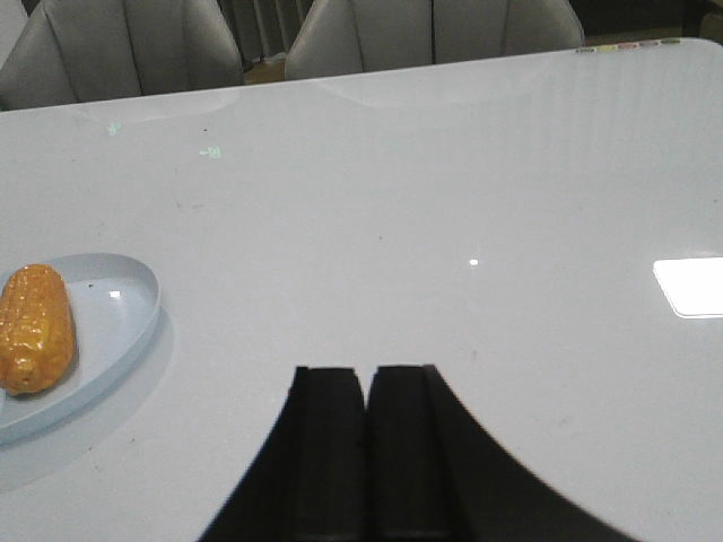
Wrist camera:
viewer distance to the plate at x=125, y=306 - 0.416 m
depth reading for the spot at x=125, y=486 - 0.285 m
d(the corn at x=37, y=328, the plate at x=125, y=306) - 0.074 m
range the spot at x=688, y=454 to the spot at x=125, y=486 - 0.272 m
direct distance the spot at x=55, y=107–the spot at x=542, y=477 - 0.911 m
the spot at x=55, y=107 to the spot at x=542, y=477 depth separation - 0.631 m
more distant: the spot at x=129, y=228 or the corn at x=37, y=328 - The spot at x=129, y=228
